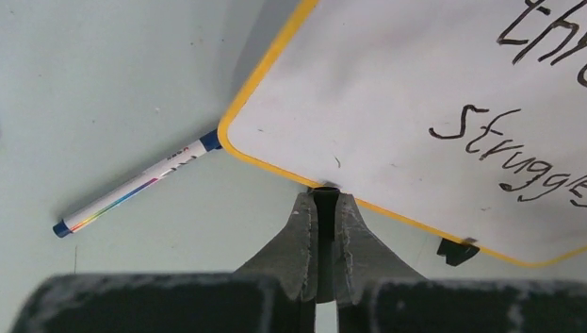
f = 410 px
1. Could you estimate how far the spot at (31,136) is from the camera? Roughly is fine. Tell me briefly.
The camera sees the spot at (31,136) at a depth of 25cm.
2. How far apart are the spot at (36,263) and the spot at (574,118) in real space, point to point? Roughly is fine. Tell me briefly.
The real-world distance between the spot at (36,263) and the spot at (574,118) is approximately 34cm.
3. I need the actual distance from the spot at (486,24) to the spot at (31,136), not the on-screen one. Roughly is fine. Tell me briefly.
Between the spot at (486,24) and the spot at (31,136), the distance is 26cm.
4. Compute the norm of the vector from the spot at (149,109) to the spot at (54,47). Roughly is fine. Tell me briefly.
Going straight from the spot at (149,109) to the spot at (54,47) covers 6cm.
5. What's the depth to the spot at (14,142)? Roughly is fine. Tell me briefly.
The spot at (14,142) has a depth from the camera of 25cm.
